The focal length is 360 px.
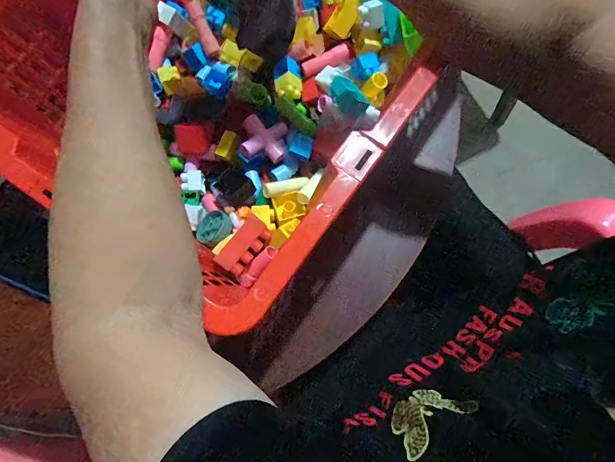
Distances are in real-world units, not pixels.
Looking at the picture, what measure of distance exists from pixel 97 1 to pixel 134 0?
0.094 feet

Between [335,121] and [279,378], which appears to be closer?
[279,378]

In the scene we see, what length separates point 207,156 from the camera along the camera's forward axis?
421 mm

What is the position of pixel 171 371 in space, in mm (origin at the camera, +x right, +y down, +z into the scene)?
(-65, 67, 173)

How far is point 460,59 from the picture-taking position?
0.285 meters

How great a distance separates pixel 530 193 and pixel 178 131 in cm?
92.6

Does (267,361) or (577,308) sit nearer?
(577,308)

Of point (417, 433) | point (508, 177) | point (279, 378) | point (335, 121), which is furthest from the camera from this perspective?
point (508, 177)

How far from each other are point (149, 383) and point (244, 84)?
352 mm

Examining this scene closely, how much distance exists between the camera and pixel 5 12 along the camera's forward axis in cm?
32.3

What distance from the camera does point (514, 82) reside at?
276mm

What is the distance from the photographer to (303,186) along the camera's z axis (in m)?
0.406

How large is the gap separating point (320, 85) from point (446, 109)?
16.1 cm

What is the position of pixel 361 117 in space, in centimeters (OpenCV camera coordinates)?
(6.0, -12.6, 40.2)

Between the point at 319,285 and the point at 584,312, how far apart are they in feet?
0.787

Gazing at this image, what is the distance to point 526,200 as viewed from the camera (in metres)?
0.976

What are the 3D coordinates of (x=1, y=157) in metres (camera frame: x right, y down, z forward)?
(-0.225, -0.054, 0.268)

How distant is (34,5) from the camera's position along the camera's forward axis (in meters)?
0.332

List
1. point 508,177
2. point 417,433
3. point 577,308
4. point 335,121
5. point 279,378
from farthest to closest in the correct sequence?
point 508,177 → point 335,121 → point 279,378 → point 577,308 → point 417,433

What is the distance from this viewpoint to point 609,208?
15.12 inches

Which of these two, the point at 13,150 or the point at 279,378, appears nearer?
the point at 13,150

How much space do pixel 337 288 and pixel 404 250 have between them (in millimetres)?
88

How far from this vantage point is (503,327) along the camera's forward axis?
0.264 metres
